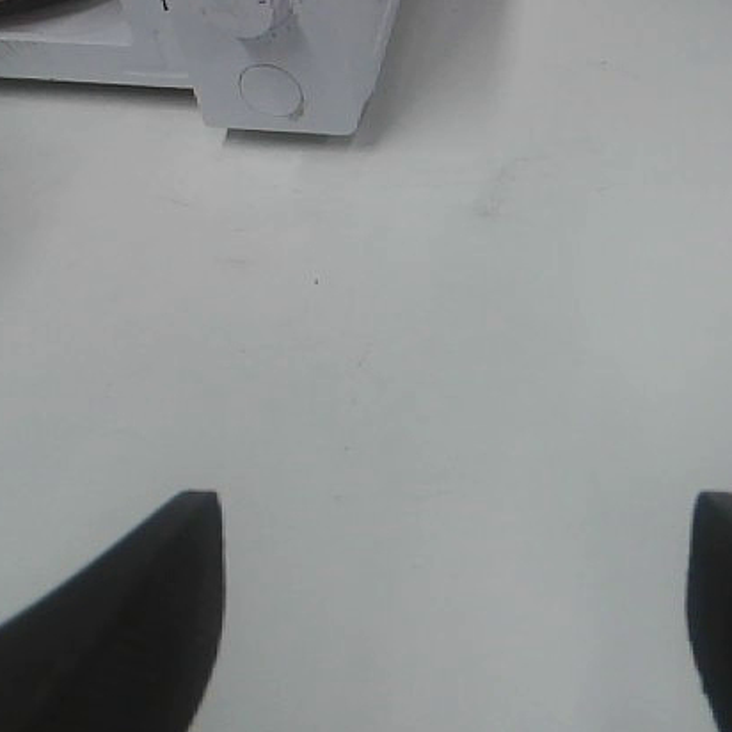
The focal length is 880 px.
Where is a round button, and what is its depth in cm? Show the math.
Position in the image: (270, 89)
Edges: (240, 90), (301, 90)
Span in pixels = 301 - 240 = 61 px
Physical span ≈ 3.5 cm
Depth = focal length × physical span / span in pixels = 880 × 3.5 / 61 = 50.5 cm
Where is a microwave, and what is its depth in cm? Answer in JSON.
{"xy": [270, 22], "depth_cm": 44.8}
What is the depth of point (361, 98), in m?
0.519
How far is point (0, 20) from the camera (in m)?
0.541
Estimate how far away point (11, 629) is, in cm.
7.9
